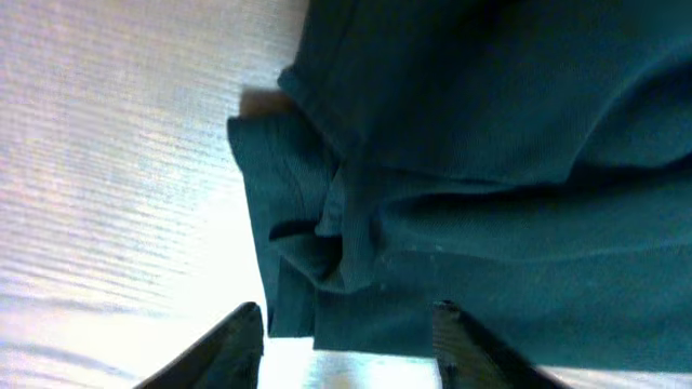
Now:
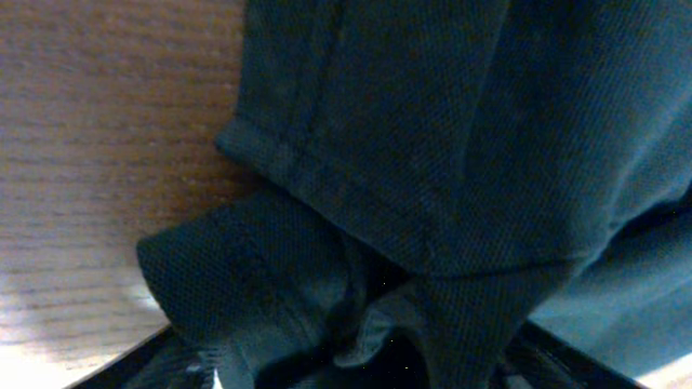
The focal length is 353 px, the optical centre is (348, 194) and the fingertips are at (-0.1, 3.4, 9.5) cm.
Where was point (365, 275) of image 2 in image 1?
[333, 168]
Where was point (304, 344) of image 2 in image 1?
[302, 212]
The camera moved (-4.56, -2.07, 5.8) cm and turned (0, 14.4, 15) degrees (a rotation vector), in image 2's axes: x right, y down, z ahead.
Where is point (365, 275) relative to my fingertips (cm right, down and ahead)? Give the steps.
Same point in image 1: (333, 168)
Lens distortion: small
With the camera's turn undone = (333, 168) rotated by (0, -14.4, -15) degrees = (236, 184)
Shift in x = 236 - 365 = -129 px
Pixels from centre = 236 - 348 = -112 px
Depth = (focal length * move right - pixels from centre * move ahead) / shift = (353 * (-4.56) - (-112) * 5.8) / (-129) = (-1609.68 - (-649.6)) / (-129) = -960.08 / (-129) = 7.4 cm
Right of the camera = (x - centre x) * depth / focal length = (365 - 348) * 7.4 / 353 = 0.4 cm
Down from the camera = (y - centre y) * depth / focal length = (275 - 194) * 7.4 / 353 = 1.7 cm
From the fingertips = (right, down, depth) - fingertips = (0.4, 1.7, 7.4) - (-0.1, 3.4, 9.5) = (0.5, -1.7, -2.1) cm
If I closed now, would that point be between the fingertips? no
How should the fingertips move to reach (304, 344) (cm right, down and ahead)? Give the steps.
Same point in image 1: (302, 212)
Lens distortion: small
With the camera's turn undone = (302, 212) rotated by (0, -14.4, -15) degrees = (215, 237)
Shift in y = 237 - 344 = -107 px
Pixels from centre = 237 - 194 = 43 px
Depth = (focal length * move down - pixels from centre * move ahead) / shift = (353 * (-2.07) - 43 * 5.8) / (-107) = (-730.71 - 249.4) / (-107) = -980.11 / (-107) = 9.2 cm
Right of the camera = (x - centre x) * depth / focal length = (304 - 348) * 9.2 / 353 = -1.1 cm
Down from the camera = (y - centre y) * depth / focal length = (344 - 194) * 9.2 / 353 = 3.9 cm
From the fingertips = (right, down, depth) - fingertips = (-1.1, 3.9, 9.2) - (-0.1, 3.4, 9.5) = (-1.0, 0.5, -0.3) cm
If I closed now, would that point be between the fingertips? yes
